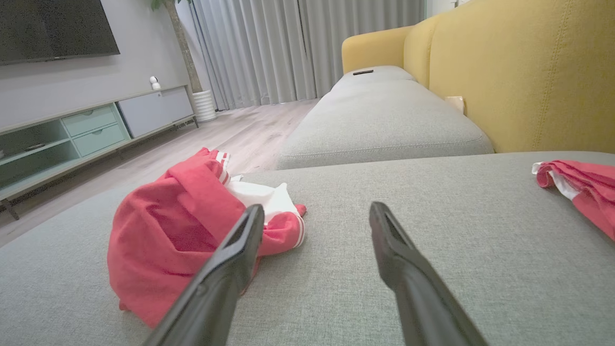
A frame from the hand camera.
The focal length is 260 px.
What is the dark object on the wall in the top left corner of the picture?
A television
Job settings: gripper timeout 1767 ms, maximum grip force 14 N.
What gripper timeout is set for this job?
The gripper timeout is set to 1767 ms.
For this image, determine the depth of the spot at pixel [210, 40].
Approx. 3.88 m.
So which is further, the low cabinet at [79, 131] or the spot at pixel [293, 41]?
The spot at pixel [293, 41].
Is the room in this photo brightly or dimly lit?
Brightly lit
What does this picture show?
A gripper's two dark fingers reach over a grey sofa seat with crumpled red and white cloths on it, in a living room with a low cabinet, a TV and grey curtains.
